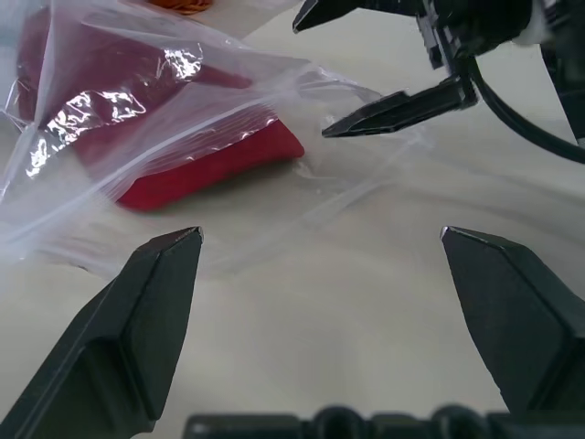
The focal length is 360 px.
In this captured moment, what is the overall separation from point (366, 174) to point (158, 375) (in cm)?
20.6

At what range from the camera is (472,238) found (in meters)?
0.09

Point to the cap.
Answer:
(206,160)

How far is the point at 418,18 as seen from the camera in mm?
179

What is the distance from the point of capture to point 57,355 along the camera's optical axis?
0.06 meters

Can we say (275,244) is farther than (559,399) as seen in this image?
Yes

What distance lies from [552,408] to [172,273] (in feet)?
0.25

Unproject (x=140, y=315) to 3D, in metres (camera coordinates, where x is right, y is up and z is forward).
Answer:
(-0.028, -0.017, 0.065)

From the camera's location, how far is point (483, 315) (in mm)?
82

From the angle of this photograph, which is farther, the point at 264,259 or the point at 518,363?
the point at 264,259

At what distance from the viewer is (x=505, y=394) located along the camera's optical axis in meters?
0.07

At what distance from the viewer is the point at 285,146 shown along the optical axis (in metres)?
0.24

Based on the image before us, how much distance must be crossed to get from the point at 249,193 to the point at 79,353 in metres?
0.18

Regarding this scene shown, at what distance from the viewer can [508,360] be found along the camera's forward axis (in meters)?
0.07

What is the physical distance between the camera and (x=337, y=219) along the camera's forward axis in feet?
0.74

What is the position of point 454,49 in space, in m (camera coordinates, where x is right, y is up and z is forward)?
(0.075, 0.080, 0.165)

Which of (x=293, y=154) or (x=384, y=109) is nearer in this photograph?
(x=384, y=109)

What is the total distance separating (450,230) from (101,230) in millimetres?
181
